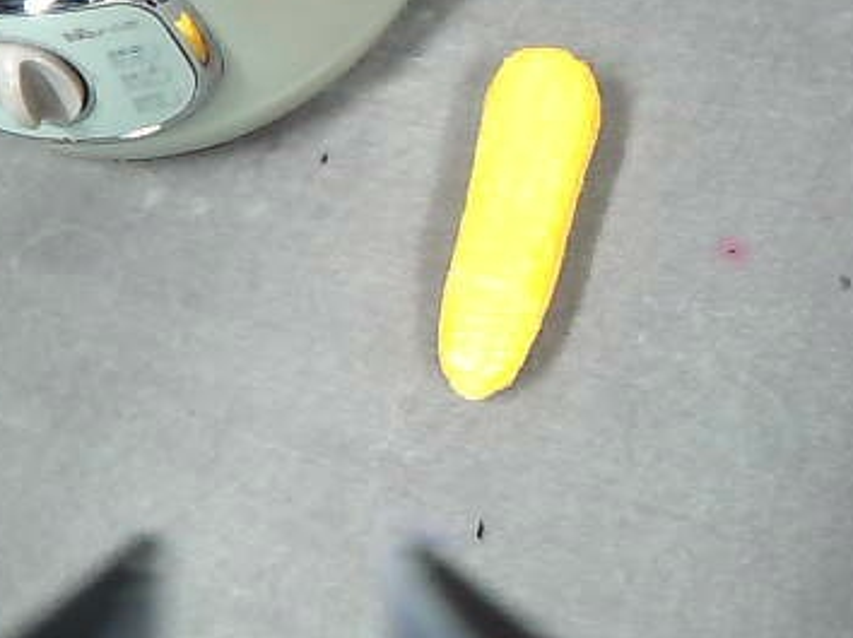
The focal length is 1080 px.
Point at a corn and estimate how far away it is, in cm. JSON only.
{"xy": [519, 251], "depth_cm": 36.9}
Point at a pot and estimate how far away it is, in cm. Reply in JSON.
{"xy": [133, 6], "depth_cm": 35.0}
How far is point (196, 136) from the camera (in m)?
0.42
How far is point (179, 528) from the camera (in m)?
0.39
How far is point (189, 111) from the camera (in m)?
0.39
